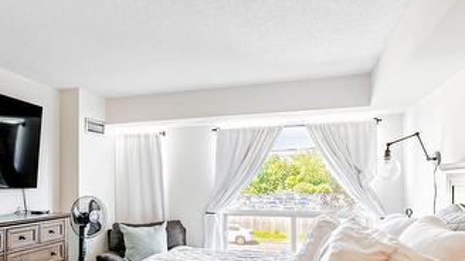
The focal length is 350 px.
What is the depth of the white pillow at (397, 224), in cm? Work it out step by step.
Opposite edges: (375, 228), (414, 219)
Physical size: about 25.0 cm
Size in the image = sqrt((414 - 375)^2 + (228 - 219)^2) = 40 px
Distance = focal length * physical size / size in the image = 350 * 25.0 / 40 = 218.8 cm
